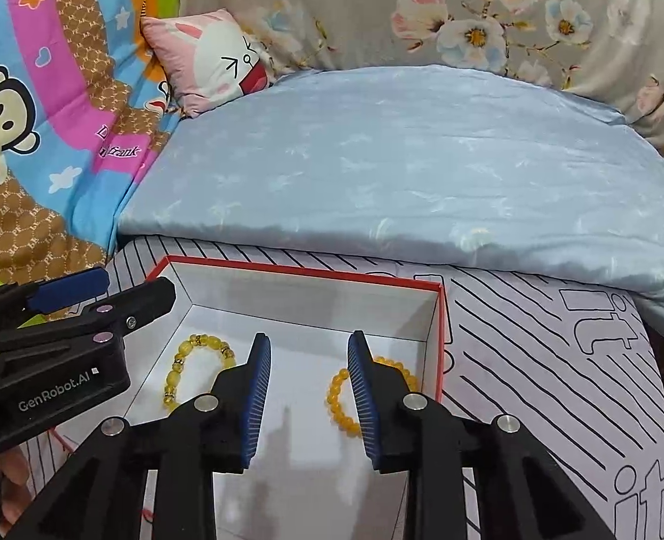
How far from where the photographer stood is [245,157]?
0.45 meters

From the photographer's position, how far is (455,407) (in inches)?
7.73

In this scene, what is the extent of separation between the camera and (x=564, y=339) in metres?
0.22

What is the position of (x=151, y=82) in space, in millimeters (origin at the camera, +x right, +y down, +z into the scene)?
(-456, -488, 612)

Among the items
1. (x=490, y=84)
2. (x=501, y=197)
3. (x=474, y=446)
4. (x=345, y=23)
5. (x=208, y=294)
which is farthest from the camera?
(x=345, y=23)

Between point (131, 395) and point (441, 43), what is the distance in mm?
1071

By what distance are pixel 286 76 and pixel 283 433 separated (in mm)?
1034

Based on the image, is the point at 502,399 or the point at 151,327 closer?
the point at 502,399

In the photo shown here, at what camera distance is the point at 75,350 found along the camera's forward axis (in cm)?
7.0

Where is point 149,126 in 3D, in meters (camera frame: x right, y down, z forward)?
(-0.363, -0.291, 0.513)

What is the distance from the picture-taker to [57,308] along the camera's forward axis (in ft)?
0.42

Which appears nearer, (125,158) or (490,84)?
(125,158)

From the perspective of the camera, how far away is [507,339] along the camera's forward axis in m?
0.23

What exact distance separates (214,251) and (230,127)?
14.35 inches

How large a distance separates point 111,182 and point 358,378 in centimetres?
50.2

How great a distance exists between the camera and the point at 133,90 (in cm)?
54.6

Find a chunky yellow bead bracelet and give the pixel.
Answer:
(200, 366)

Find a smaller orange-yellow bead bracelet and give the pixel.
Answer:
(348,399)

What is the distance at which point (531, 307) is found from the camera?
0.811 ft
